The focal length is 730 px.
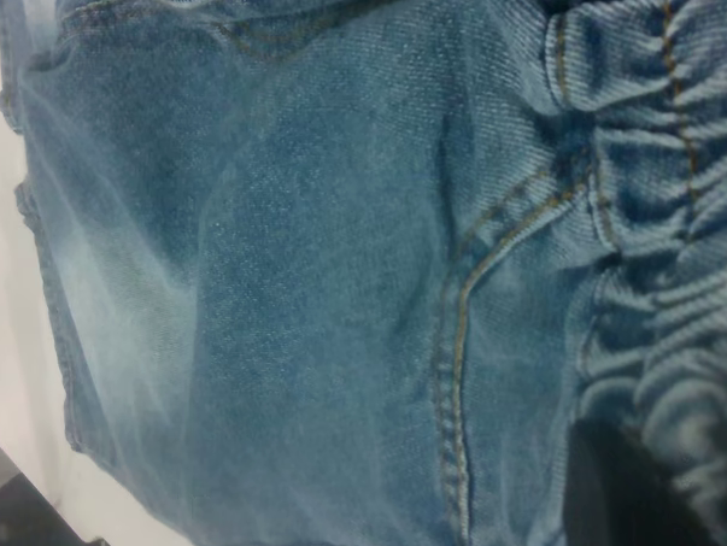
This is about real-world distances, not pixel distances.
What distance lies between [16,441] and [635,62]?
688 millimetres

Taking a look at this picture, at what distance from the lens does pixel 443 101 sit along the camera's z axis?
0.526ft

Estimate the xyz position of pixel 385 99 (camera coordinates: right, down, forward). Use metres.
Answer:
(0.005, -0.041, 0.174)

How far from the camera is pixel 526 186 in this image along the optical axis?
14.8cm

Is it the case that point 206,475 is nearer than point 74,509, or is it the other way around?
point 206,475

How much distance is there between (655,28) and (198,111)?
0.17 meters

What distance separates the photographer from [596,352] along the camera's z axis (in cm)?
14.4

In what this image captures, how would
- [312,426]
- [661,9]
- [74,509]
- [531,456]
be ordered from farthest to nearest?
[74,509], [312,426], [531,456], [661,9]

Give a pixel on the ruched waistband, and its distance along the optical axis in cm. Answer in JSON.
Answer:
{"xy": [666, 218], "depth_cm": 13.0}

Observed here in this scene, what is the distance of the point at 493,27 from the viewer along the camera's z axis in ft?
0.47

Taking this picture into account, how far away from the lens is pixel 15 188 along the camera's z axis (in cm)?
51.4

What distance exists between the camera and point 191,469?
312 mm

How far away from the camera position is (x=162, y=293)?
0.30m

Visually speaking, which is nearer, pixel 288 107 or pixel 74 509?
pixel 288 107

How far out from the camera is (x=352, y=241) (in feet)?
0.67

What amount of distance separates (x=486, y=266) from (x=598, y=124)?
1.67 inches

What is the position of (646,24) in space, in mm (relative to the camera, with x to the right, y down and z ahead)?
(47, -42, 125)

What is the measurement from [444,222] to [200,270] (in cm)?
12.5
